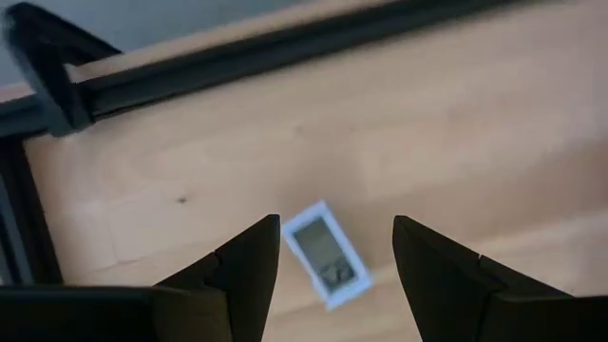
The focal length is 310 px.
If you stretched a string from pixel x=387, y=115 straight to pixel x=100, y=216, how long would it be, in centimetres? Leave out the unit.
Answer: 20.7
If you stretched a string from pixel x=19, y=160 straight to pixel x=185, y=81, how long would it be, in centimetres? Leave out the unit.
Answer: 12.3
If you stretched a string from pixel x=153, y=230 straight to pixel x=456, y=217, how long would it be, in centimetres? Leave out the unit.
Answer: 20.7
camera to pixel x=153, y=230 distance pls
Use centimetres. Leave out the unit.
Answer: 21.0
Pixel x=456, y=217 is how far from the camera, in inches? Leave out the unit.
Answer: 8.2
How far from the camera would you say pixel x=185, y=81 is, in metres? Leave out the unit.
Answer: 0.197
